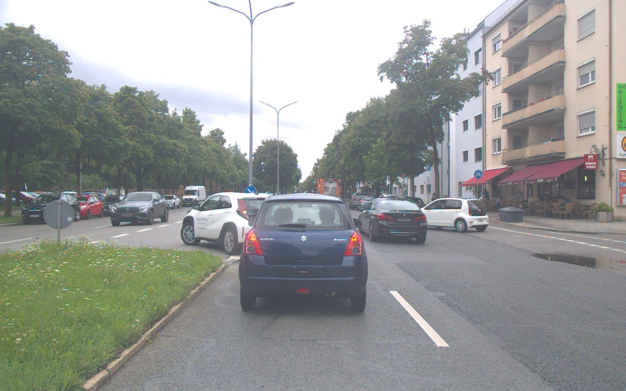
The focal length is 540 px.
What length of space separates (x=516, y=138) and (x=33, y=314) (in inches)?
1774

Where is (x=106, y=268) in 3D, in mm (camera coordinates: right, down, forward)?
(-3166, 1078, 8325)

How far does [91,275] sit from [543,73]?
3458 cm

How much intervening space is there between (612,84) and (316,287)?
2795cm

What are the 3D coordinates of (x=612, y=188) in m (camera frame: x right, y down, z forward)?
(16.03, -0.35, 28.57)

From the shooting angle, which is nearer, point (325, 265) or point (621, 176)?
point (325, 265)

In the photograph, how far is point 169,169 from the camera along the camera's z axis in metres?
66.4

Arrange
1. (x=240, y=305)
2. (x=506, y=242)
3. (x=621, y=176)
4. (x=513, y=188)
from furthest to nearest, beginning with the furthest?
(x=513, y=188), (x=621, y=176), (x=506, y=242), (x=240, y=305)

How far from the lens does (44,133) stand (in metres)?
31.9

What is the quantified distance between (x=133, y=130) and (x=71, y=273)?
1679 inches

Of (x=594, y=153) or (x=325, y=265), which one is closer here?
(x=325, y=265)

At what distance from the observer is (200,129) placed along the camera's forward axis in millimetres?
78952

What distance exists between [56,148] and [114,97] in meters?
5.73

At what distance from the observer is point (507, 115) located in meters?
41.4

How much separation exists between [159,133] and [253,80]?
28566 millimetres

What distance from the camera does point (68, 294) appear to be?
21.3ft

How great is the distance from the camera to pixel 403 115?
119 feet

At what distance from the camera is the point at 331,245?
670 centimetres

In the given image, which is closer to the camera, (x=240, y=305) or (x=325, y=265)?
(x=325, y=265)

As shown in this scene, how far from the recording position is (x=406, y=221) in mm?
16742

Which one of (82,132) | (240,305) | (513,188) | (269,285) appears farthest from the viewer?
(513,188)

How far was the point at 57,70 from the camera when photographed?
33.3 metres

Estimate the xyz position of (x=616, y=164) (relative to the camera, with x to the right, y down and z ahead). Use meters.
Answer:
(16.18, -1.57, 28.40)
